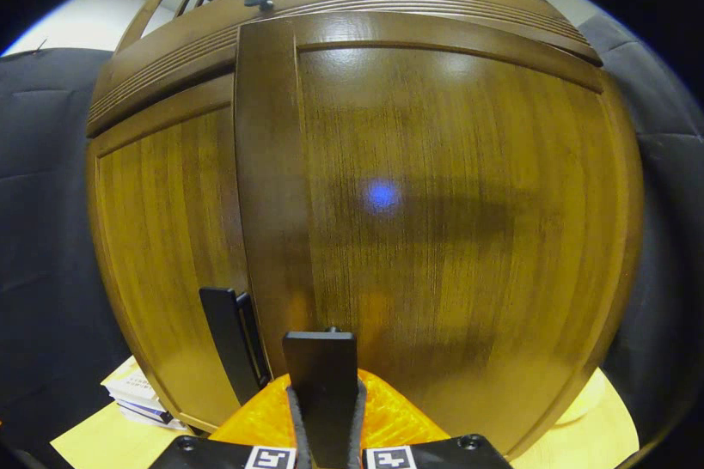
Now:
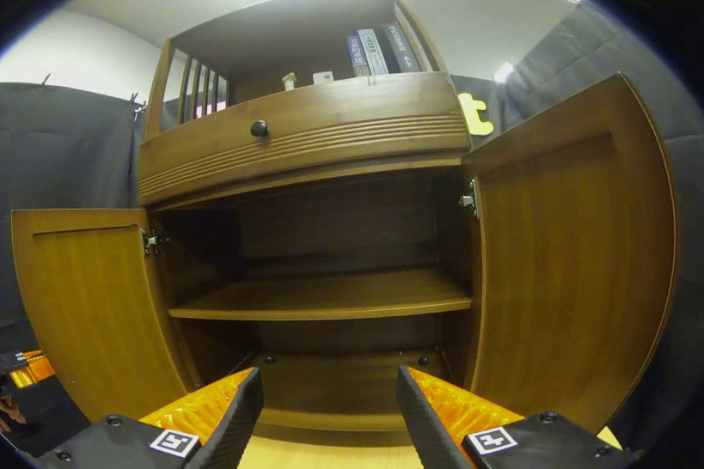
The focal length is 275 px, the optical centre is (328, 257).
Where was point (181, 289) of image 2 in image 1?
hidden
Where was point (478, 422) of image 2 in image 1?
on the gripper
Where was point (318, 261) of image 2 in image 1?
hidden
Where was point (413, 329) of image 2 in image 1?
hidden
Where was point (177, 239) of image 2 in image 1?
hidden
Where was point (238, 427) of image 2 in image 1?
on the gripper
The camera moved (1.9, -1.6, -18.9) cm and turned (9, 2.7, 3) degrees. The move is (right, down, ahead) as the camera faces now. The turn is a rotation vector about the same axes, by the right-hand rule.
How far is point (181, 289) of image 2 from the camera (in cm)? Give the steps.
In image 1: hidden, so can't triangulate
Depth ≈ 54.4 cm
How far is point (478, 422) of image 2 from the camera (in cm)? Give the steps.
In image 1: it moves with the camera, so can't triangulate
Depth ≈ 7.8 cm
